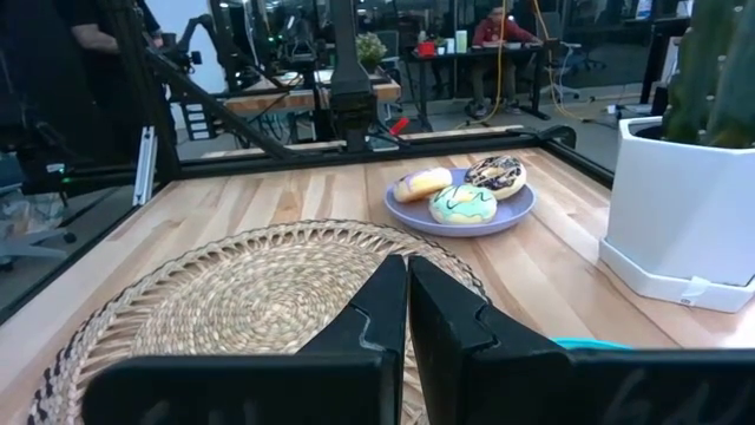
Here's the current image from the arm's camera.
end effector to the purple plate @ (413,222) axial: 335mm
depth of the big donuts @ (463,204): 465mm
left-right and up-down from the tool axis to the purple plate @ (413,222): 32mm right, 117mm down
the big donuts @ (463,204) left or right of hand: right
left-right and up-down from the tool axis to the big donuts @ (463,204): 93mm right, 98mm down
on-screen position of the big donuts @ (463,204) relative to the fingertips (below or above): above
